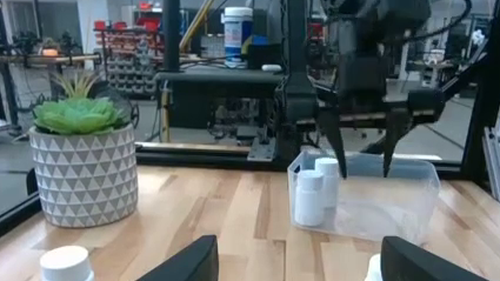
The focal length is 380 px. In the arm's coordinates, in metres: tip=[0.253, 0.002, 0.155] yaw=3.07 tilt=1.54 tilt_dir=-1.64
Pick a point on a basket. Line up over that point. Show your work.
Basket: at (393, 206)
Where the gripper would land: below the image
Error right in the image ≈ 0.161 m
Error up in the image ≈ 0.367 m
Image right, in the arm's axes = (cos(yaw), sin(yaw)) = (cos(3.07), sin(3.07)) = (-0.997, 0.072)
Image up, in the arm's axes = (-sin(yaw), cos(yaw)) = (-0.072, -0.997)
Move = error right · image right + error up · image up = 0.161 · (-0.997, 0.072) + 0.367 · (-0.072, -0.997) = (-0.187, -0.354) m
New position = tip + move = (0.253, 0.002) + (-0.187, -0.354) = (0.066, -0.352) m
Distance to move = √((-0.187)² + (-0.354)²) = 0.400 m
Already lined up (within 0.02 m)? 0.400 ≥ 0.02, so no
